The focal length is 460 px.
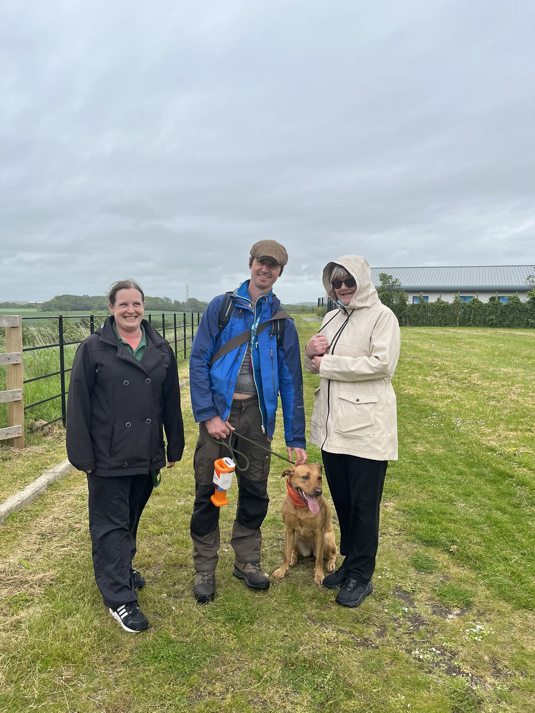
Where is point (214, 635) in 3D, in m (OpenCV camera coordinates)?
(-0.31, 1.64, 2.72)

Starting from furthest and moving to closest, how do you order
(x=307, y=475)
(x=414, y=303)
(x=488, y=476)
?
1. (x=414, y=303)
2. (x=488, y=476)
3. (x=307, y=475)

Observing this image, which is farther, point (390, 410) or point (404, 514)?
point (404, 514)

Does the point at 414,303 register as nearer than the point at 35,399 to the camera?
No

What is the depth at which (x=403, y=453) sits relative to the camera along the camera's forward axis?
6426 mm

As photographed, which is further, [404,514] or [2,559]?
[404,514]

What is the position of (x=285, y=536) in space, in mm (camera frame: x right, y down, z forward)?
(136, 1349, 3457)

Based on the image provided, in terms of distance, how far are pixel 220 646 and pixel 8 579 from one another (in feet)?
5.36

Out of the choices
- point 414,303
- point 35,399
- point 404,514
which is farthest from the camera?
point 414,303

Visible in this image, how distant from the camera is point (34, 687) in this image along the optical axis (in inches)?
89.7

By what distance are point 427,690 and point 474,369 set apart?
1102cm

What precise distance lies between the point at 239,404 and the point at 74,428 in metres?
1.05

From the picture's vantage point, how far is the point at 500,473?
5.60 meters

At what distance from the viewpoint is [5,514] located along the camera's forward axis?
408 cm

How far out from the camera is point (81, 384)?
8.52 ft

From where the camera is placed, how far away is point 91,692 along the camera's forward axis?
7.43 ft

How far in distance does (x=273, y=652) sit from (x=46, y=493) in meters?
3.14

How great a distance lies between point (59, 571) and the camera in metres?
3.29

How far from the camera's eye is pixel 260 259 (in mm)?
2979

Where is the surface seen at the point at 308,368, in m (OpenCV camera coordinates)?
(0.28, 0.08, 3.13)

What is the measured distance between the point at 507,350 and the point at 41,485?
16.0 meters

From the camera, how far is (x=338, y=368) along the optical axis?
111 inches

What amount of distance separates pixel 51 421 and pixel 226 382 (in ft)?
15.9
